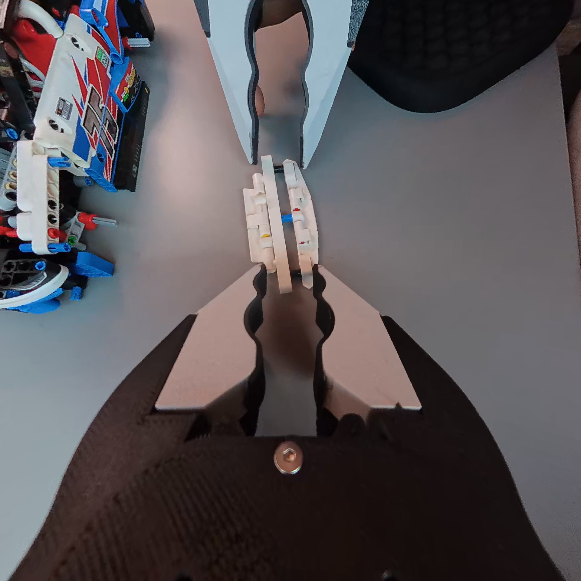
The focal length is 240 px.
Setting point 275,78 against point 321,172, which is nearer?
point 321,172

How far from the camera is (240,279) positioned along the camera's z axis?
116 millimetres

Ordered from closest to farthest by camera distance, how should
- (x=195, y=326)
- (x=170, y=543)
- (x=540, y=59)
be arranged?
(x=170, y=543) < (x=195, y=326) < (x=540, y=59)

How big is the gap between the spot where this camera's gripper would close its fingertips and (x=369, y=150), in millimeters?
114

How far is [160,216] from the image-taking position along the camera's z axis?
0.567ft

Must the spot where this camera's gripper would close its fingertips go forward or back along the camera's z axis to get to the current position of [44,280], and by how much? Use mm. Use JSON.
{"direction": "back", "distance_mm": 24}

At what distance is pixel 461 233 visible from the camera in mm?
166

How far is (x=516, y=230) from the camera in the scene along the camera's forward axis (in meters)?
0.17

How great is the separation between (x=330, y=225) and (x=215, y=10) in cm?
12.5

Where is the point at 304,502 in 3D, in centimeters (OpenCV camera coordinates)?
(0.2, 3.8, 4.4)

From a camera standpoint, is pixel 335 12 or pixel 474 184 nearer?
pixel 335 12

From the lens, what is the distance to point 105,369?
0.482ft

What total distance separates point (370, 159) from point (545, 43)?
6.84 inches

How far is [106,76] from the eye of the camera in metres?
0.17

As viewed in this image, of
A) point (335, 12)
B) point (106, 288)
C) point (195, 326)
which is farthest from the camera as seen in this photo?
point (106, 288)

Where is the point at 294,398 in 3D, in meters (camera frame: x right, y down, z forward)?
(0.003, 0.063, 0.142)

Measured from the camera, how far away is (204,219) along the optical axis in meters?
0.17

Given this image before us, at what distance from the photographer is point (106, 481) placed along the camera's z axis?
0.05 meters

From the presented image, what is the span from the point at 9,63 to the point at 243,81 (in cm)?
11.7

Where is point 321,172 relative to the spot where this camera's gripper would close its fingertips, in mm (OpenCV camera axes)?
(23, -73, 27)

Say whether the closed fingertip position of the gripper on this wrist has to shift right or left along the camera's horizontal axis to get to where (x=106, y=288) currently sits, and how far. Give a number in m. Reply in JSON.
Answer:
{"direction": "left", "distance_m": 0.120}

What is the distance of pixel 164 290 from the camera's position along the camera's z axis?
0.16 meters

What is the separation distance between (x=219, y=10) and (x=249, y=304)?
0.15 meters

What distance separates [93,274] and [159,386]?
133mm

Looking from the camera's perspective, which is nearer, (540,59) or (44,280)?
(44,280)

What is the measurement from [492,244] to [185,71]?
10.84 inches

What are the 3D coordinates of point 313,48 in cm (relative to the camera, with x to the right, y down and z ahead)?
(1.2, -12.9, 13.0)
